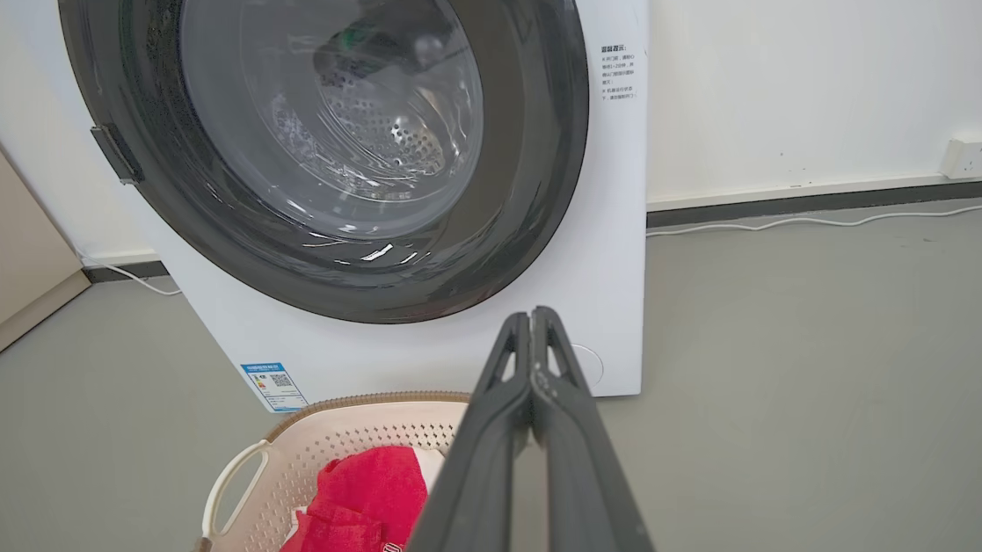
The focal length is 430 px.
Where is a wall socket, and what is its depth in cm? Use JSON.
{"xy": [971, 157], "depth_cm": 96.4}
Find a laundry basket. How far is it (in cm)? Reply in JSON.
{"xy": [340, 442], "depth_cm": 57.1}
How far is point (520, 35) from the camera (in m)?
0.352
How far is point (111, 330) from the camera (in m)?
1.099
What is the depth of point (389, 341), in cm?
60.7
